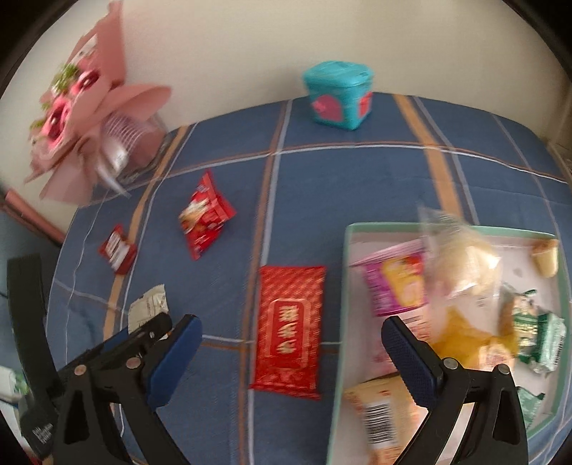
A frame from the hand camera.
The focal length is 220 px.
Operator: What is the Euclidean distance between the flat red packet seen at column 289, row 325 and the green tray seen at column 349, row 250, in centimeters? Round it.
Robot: 8
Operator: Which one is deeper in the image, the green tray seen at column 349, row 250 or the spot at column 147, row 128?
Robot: spot at column 147, row 128
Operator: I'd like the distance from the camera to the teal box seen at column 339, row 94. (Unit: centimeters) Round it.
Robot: 22
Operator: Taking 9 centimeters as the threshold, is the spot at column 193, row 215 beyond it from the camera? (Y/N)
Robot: Y
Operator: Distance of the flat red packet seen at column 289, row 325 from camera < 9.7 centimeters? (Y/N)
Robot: N
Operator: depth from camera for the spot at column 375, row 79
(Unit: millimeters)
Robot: 278
